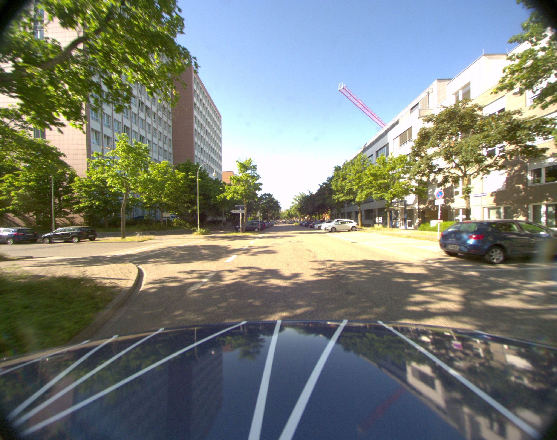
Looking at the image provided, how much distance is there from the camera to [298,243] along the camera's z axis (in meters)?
14.0

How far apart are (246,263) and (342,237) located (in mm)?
13056

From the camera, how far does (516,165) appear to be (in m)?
14.7

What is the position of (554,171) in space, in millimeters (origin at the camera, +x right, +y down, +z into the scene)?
(21312, -3925, 15160)

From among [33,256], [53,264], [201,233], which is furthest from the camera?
[201,233]

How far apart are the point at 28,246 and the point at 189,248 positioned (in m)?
15.7

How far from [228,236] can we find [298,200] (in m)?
58.7

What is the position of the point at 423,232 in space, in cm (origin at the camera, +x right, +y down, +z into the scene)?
(1460, 103, 1983)

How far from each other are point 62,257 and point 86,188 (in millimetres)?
16288

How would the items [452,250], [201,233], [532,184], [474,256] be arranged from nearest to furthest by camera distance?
1. [474,256]
2. [452,250]
3. [532,184]
4. [201,233]

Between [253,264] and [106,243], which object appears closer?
[253,264]

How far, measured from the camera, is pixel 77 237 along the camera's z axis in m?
17.5

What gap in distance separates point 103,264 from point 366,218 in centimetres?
4236

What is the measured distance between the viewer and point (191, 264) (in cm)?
786

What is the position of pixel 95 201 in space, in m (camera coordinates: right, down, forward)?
(-20.06, -2.24, 21.28)

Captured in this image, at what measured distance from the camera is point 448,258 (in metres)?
7.79

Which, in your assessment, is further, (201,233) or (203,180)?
(203,180)

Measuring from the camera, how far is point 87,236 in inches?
698

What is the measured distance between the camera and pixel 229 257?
912cm

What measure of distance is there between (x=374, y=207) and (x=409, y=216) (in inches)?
370

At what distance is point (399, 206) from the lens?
96.9 ft

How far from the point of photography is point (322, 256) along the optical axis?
888 centimetres

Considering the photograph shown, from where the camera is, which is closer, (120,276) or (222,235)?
(120,276)
